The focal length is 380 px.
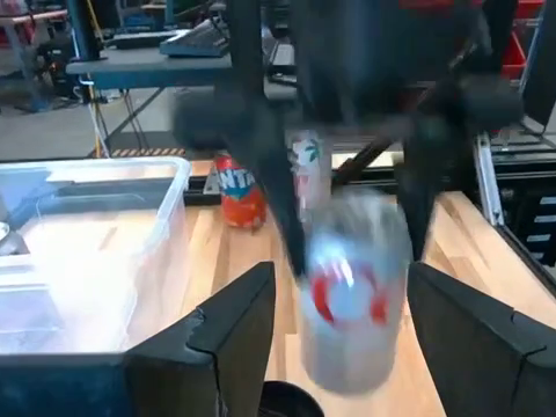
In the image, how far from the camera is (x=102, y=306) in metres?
0.280

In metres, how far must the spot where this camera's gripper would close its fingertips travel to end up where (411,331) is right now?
0.327

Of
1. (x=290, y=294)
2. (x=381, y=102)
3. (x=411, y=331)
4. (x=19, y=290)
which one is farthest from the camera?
(x=290, y=294)

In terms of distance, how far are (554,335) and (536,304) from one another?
438 millimetres

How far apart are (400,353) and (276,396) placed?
0.764 feet

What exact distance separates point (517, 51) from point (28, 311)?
2644 millimetres

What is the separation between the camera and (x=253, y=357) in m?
0.079

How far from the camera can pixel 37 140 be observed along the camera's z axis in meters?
3.351

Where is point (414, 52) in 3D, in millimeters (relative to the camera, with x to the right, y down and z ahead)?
(51, -58, 137)

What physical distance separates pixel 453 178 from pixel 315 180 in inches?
10.79

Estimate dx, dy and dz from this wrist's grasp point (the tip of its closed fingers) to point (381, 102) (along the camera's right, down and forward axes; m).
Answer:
(0.022, -0.062, 0.037)

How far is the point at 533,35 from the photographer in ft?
7.355

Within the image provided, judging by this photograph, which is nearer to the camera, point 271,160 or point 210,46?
point 271,160

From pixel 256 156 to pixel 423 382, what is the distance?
0.287m

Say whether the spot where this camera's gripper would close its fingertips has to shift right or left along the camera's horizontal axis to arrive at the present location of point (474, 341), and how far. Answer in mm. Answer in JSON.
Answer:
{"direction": "right", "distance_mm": 18}

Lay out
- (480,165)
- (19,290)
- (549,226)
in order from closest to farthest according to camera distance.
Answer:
(19,290) → (480,165) → (549,226)

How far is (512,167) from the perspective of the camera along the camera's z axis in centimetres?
65.9

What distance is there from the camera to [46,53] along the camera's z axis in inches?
165.32

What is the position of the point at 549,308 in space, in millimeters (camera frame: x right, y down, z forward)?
(311, 115, 400)

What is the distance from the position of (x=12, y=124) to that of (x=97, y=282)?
428.8 centimetres

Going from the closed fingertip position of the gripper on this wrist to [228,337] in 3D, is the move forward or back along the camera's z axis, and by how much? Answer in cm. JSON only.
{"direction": "back", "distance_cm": 4.4}

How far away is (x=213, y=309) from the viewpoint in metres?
0.075

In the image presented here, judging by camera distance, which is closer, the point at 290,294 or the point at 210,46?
the point at 290,294

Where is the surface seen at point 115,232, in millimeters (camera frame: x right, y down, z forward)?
(-244, 36, 586)

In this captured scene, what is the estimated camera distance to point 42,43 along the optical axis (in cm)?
418.7

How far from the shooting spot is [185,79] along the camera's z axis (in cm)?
100.0

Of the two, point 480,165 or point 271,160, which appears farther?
point 480,165
